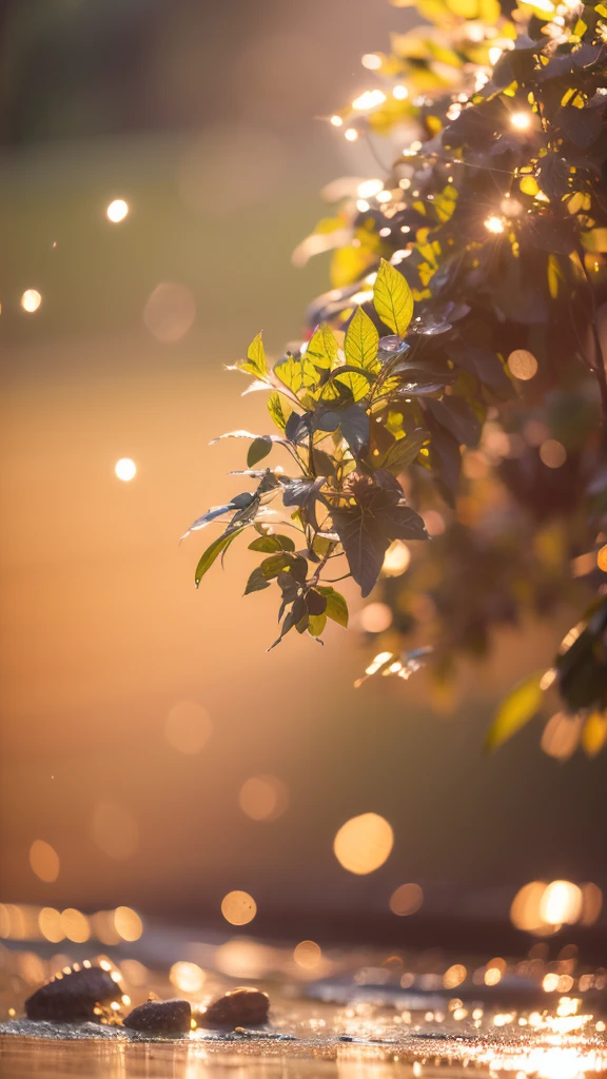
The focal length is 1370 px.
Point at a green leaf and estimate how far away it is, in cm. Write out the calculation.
Position in the image: (515, 711)
Endpoints: (486, 751), (543, 672)
Size in pixels = √((543 − 486)² + (751 − 672)²) = 97 px
Actual size ≈ 5.7 cm
Depth = focal length × actual size / size in pixels = 1370 × 5.7 / 97 = 80.5 cm
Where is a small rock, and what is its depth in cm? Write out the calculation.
Position in the image: (73, 996)
Endpoints: (25, 1009), (115, 983)
Size in pixels = √((115 − 25)² + (1009 − 983)²) = 94 px
Actual size ≈ 5.8 cm
Depth = focal length × actual size / size in pixels = 1370 × 5.8 / 94 = 84.5 cm
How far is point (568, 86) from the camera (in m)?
0.69
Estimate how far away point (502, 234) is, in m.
0.71
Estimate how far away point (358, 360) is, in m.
0.63
